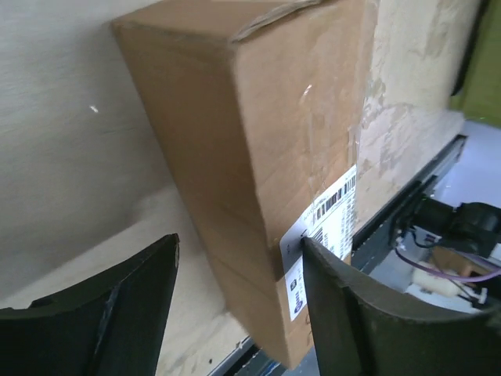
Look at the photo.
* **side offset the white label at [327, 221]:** Right: 0.046 m
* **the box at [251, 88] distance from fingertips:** 0.083 m
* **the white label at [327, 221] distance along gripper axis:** 0.013 m
